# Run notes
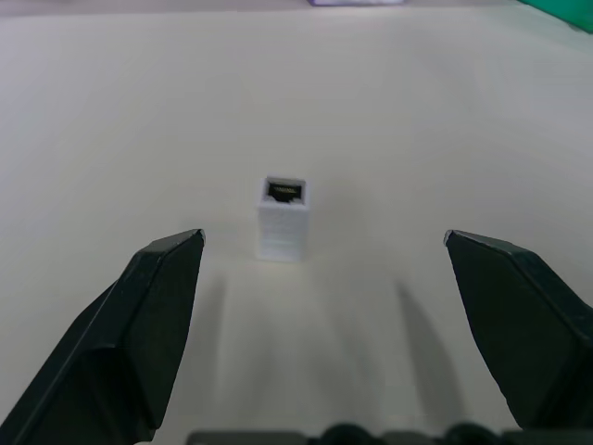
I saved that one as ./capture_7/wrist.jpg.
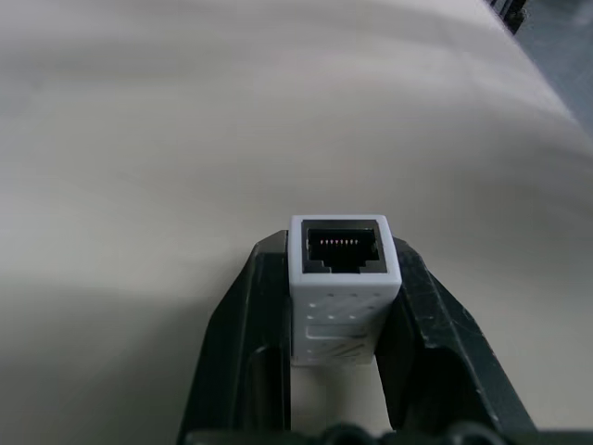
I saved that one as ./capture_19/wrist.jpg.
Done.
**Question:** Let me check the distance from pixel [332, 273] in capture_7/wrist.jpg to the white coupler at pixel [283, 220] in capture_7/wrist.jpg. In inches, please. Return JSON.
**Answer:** {"answer_in": 1.2}

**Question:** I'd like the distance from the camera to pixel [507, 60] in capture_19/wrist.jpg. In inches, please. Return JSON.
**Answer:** {"answer_in": 9.4}

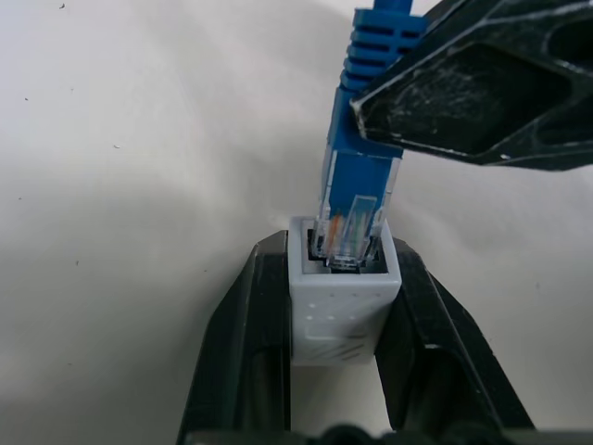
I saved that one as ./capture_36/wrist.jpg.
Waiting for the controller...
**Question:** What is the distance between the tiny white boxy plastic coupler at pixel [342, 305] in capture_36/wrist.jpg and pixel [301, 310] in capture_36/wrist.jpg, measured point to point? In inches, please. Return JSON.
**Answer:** {"answer_in": 0.3}

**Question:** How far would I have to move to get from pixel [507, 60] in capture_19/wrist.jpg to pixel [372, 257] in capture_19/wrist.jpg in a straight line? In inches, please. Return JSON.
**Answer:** {"answer_in": 9.2}

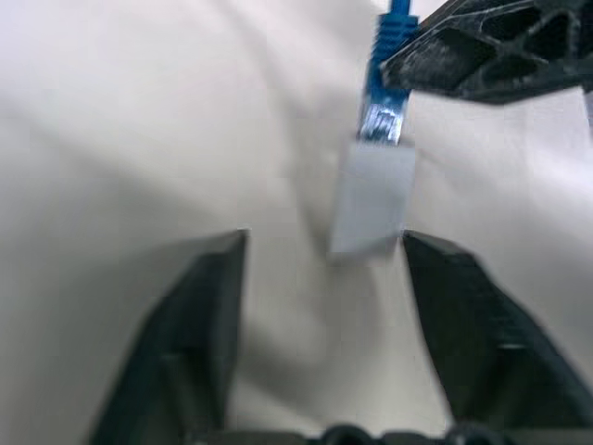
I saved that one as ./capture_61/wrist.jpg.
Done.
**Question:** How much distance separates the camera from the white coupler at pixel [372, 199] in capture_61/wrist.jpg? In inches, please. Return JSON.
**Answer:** {"answer_in": 4.3}

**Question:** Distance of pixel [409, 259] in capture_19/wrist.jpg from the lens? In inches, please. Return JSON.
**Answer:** {"answer_in": 3.0}

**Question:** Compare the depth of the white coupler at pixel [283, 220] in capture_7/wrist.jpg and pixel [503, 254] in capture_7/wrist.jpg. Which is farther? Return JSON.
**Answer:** {"answer": "white coupler at pixel [283, 220] in capture_7/wrist.jpg"}

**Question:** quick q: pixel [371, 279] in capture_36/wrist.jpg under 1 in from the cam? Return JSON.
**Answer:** {"answer": false}

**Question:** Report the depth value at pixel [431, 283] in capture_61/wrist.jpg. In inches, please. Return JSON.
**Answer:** {"answer_in": 3.6}

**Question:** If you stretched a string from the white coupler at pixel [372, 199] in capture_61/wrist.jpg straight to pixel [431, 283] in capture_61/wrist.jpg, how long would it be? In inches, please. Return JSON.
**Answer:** {"answer_in": 1.2}

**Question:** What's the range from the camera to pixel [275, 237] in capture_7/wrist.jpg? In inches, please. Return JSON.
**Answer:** {"answer_in": 5.9}

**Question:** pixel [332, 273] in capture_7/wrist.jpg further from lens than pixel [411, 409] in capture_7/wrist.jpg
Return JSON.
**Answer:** {"answer": true}

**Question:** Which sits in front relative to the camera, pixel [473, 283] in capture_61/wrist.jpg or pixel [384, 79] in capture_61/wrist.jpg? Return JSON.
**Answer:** {"answer": "pixel [473, 283] in capture_61/wrist.jpg"}

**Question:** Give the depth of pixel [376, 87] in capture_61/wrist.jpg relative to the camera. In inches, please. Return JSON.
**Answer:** {"answer_in": 4.2}

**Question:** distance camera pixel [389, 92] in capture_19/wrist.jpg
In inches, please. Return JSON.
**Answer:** {"answer_in": 7.4}

